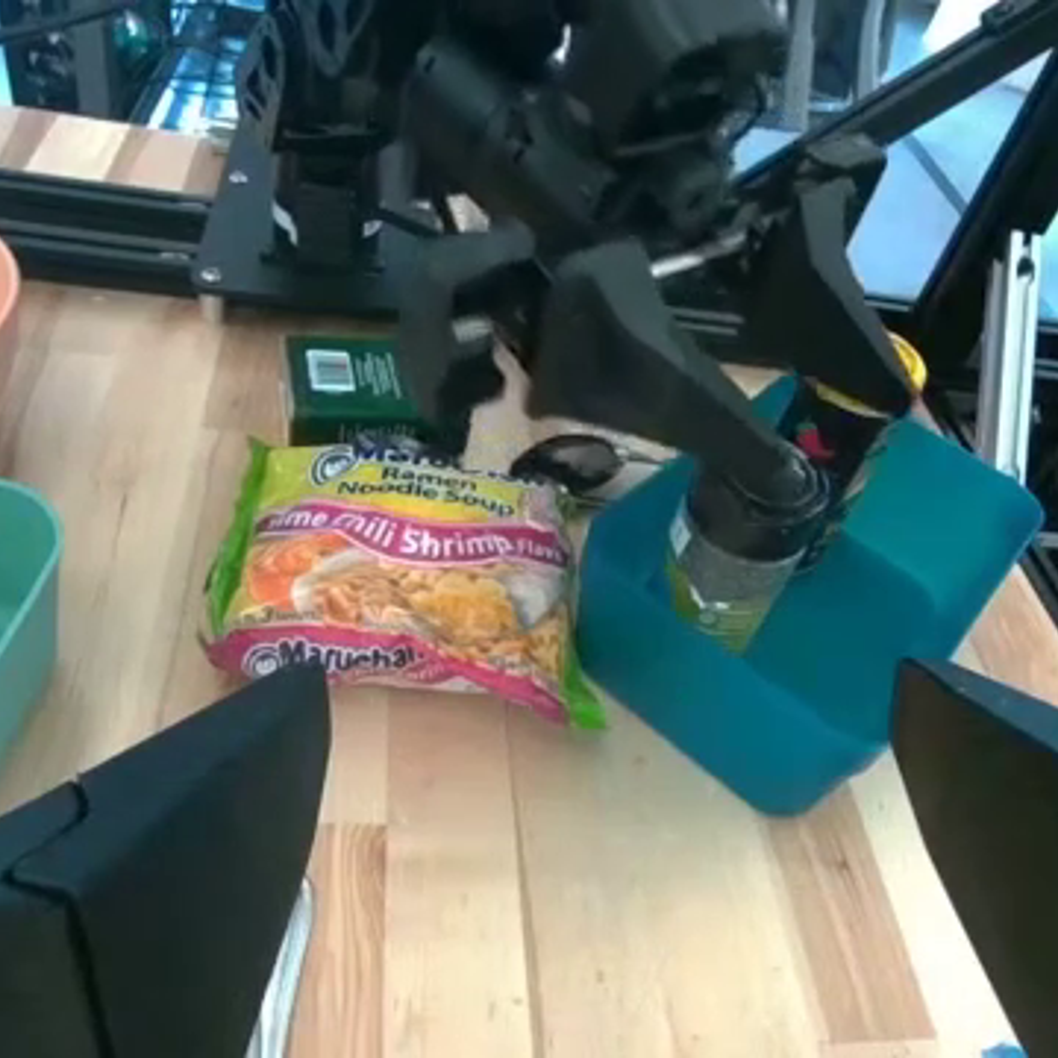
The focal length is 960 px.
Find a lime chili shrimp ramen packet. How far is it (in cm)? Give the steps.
Position in the image: (395, 574)
Endpoints: (220, 544), (578, 595)
Span in pixels = √((578 − 220)² + (595 − 544)²) = 362 px
True span ≈ 13.7 cm
Distance from the camera = focal length × true span ÷ span in pixels = 960 × 13.7 ÷ 362 = 36.3 cm
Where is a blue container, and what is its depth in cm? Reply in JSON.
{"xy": [815, 601], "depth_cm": 44.1}
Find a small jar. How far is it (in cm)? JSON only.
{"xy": [736, 545], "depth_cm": 31.5}
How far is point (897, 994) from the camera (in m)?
0.31
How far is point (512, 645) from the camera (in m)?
0.34
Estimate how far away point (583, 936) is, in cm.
30.7
